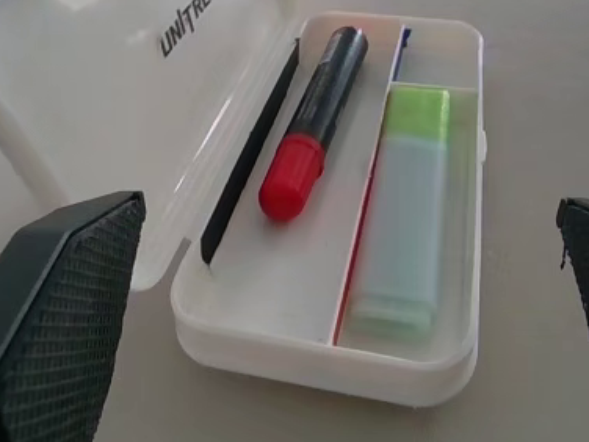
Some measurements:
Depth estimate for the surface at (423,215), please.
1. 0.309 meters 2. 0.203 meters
2.
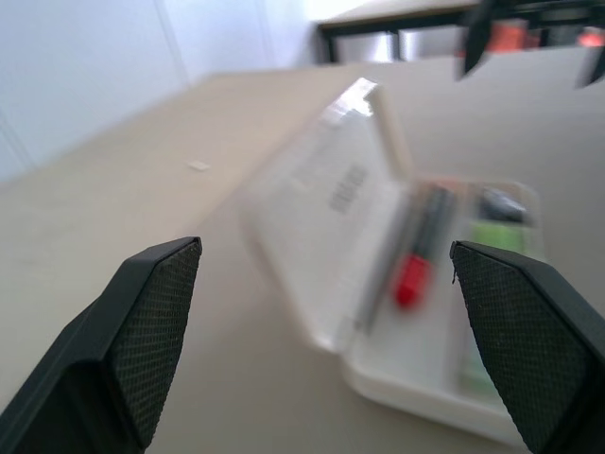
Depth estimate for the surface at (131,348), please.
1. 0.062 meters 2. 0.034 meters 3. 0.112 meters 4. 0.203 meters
1.
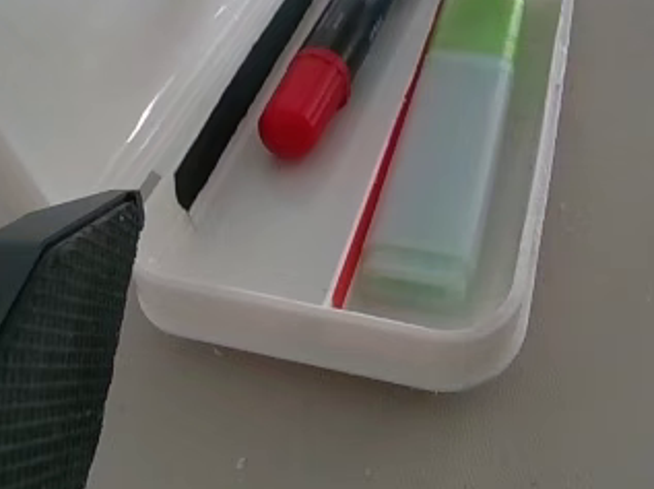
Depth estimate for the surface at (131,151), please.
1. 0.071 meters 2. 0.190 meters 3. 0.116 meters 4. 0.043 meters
2.
